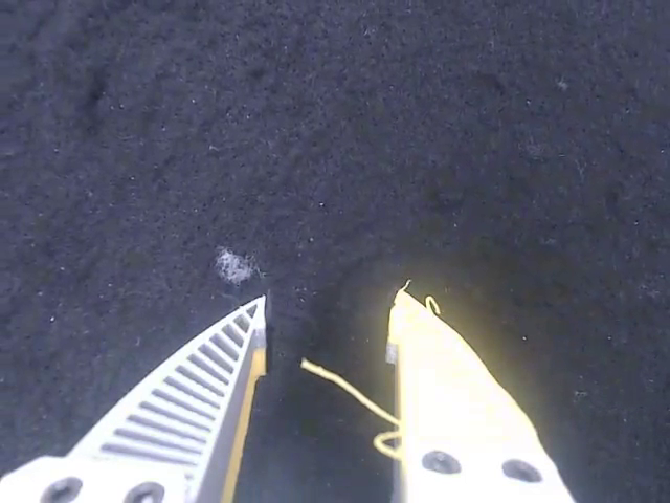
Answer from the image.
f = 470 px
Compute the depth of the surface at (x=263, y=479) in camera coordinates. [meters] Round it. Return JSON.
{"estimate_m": 0.15}
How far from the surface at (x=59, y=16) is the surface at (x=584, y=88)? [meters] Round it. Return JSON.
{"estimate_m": 0.20}
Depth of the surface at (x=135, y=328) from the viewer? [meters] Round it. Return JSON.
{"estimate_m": 0.15}
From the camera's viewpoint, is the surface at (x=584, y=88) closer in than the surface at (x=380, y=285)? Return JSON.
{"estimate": false}
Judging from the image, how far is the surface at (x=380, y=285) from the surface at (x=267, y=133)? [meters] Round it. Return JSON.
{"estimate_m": 0.07}
